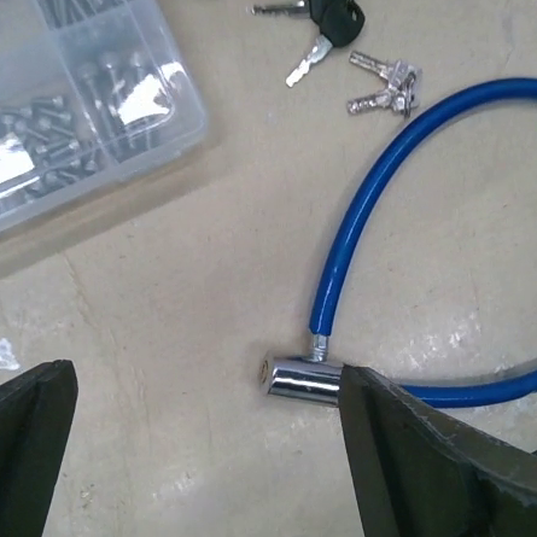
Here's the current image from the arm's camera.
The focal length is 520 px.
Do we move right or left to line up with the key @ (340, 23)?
right
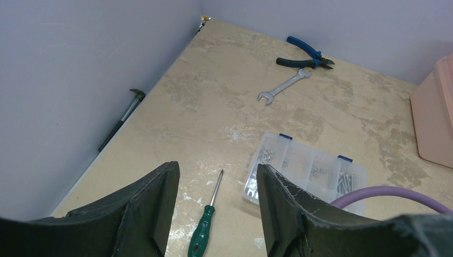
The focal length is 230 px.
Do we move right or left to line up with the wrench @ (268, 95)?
right
